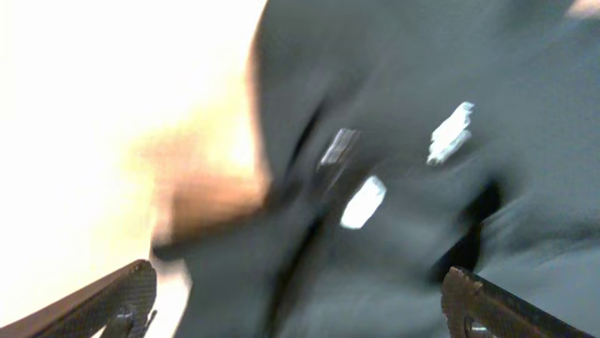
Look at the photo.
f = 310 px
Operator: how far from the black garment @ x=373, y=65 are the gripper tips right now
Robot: 13 centimetres.
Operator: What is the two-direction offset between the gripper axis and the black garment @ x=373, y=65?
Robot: 4 centimetres right, then 5 centimetres up.
